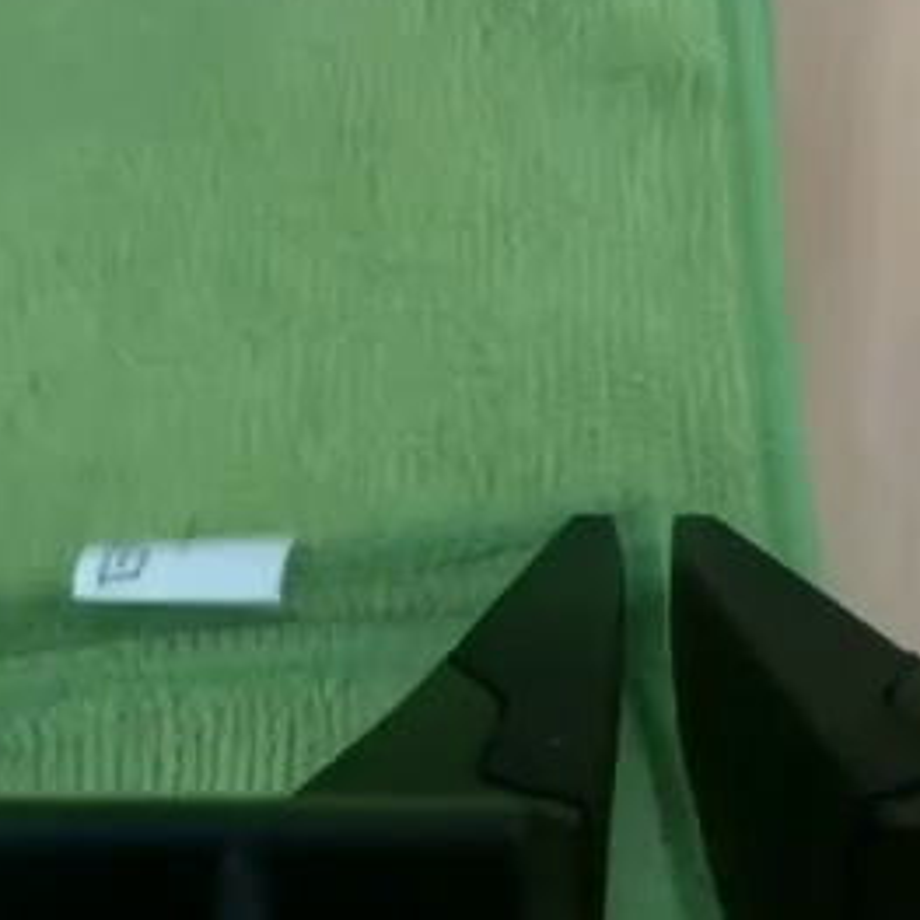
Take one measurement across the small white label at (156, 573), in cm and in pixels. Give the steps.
Real span ≈ 2.4 cm
Endpoints: (71, 573), (288, 573)
Span in pixels = 288 - 71 = 217 px
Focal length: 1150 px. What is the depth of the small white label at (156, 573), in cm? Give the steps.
Distance = focal length × real span / span in pixels = 1150 × 2.4 / 217 = 12.7 cm
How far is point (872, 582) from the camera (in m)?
0.125
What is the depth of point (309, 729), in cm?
11.8
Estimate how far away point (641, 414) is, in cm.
12.9
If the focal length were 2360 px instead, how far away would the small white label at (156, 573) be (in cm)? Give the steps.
Distance = focal length × real span / span in pixels = 2360 × 2.4 / 217 = 26.1 cm
